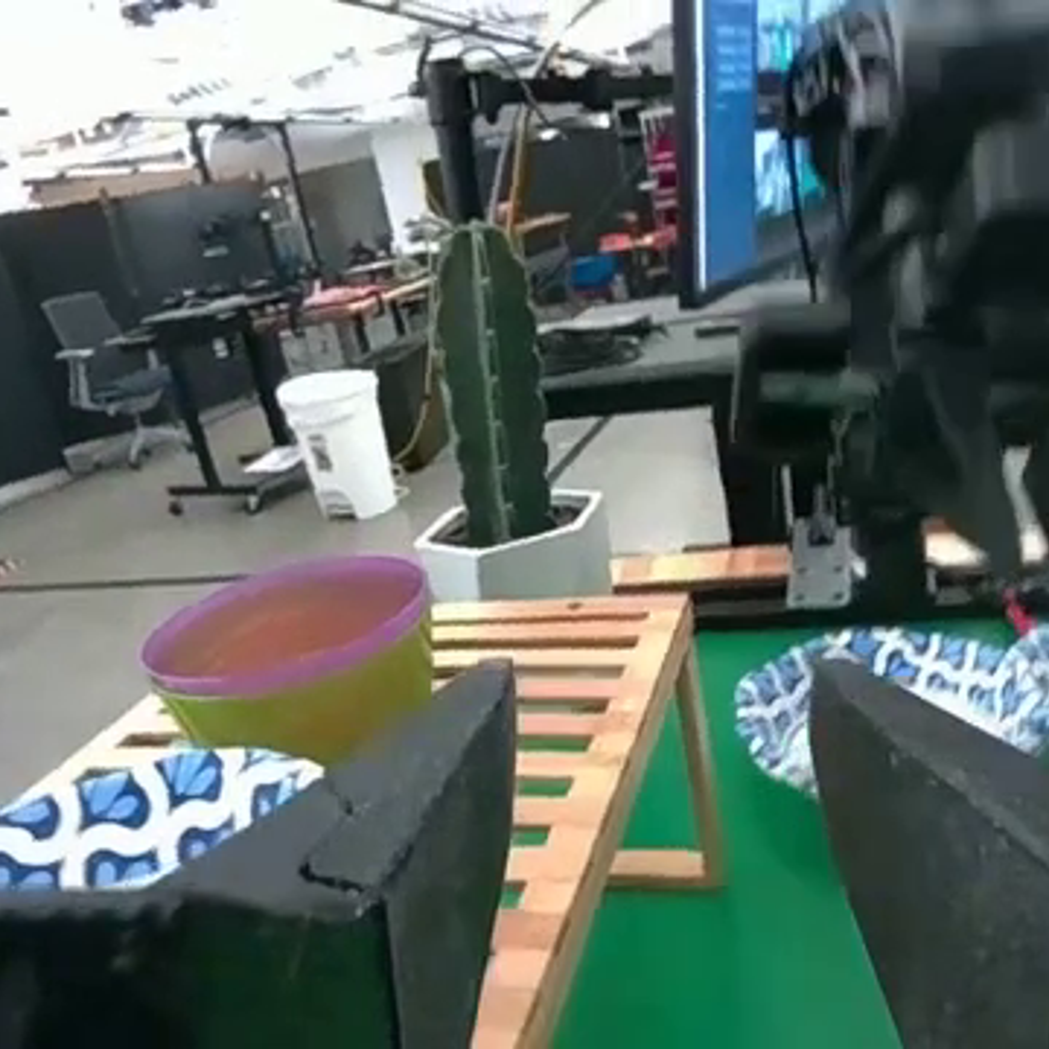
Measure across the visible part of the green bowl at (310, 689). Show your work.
True size ~ 10.2 cm
Edge pixels: (151, 682), (429, 651)
Size in the image = sqrt((429 - 151)**2 + (682 - 651)**2) = 280 px
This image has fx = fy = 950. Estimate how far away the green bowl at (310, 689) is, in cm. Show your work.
Depth = focal length * true size / size in the image = 950 * 10.2 / 280 = 34.6 cm
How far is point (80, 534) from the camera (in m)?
4.634
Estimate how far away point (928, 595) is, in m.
0.737
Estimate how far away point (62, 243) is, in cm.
518.6
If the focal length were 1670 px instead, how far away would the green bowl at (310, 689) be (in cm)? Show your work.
Depth = focal length * true size / size in the image = 1670 * 10.2 / 280 = 60.8 cm
